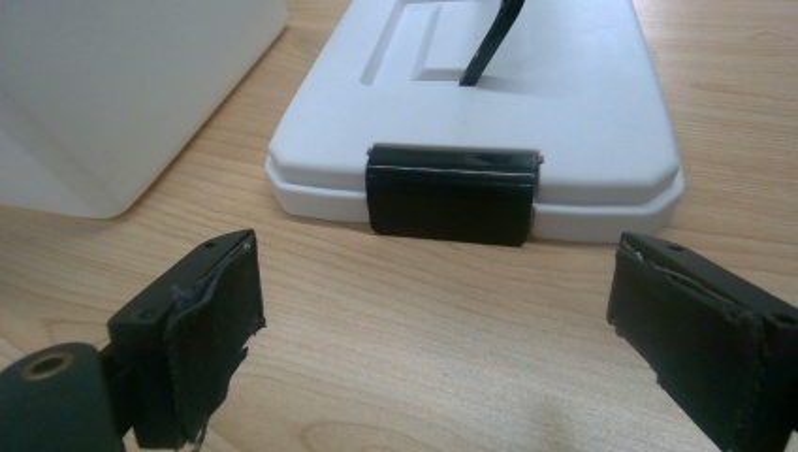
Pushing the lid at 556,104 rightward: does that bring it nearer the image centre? no
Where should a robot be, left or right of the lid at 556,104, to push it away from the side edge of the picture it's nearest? right
